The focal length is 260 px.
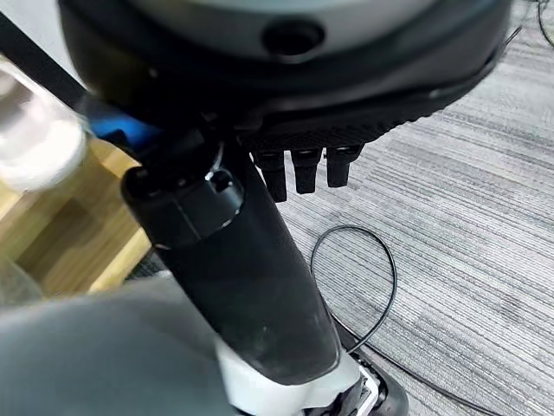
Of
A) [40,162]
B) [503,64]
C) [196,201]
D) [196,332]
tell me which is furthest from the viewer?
[503,64]

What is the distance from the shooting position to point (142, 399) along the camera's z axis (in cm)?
7.2

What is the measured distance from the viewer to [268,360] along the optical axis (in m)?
0.090

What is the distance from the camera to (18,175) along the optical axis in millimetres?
242

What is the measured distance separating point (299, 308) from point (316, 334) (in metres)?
0.016

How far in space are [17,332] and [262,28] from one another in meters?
0.095

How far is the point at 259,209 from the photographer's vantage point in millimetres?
74

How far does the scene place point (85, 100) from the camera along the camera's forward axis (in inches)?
2.39

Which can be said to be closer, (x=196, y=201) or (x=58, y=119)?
(x=196, y=201)

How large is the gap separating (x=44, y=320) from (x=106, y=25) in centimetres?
8.0

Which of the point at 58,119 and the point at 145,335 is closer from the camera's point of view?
the point at 145,335

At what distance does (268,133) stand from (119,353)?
7.5 centimetres

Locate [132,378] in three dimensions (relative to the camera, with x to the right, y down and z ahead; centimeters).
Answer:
(-4.0, 4.5, 7.4)

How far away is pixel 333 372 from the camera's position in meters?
0.137

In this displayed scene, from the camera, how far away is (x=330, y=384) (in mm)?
139

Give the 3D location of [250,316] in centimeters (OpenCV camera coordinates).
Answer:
(-0.7, 3.0, 8.0)

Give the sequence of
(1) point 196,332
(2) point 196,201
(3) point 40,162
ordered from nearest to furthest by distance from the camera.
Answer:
(2) point 196,201 → (1) point 196,332 → (3) point 40,162

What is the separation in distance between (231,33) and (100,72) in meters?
0.027

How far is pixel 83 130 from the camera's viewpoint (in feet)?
0.882

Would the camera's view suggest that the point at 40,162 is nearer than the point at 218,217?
No

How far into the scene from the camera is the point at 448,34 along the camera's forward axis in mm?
45

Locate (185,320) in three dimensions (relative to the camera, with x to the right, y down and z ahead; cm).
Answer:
(-2.8, 3.3, 8.3)

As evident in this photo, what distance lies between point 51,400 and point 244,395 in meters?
0.055
